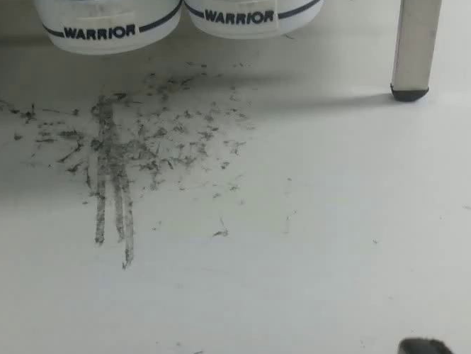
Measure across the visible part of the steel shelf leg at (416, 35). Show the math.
Physical size ~ 2.1 cm
Edge pixels: (397, 33), (435, 37)
Size in the image = sqrt((435 - 397)**2 + (37 - 33)**2) = 38 px
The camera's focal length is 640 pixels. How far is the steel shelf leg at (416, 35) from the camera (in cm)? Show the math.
Depth = focal length * physical size / size in the image = 640 * 2.1 / 38 = 35.4 cm
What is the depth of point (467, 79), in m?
0.400
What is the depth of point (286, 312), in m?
0.275
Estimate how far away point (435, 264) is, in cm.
29.1
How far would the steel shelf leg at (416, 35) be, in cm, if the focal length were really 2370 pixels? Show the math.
Depth = focal length * physical size / size in the image = 2370 * 2.1 / 38 = 131.0 cm
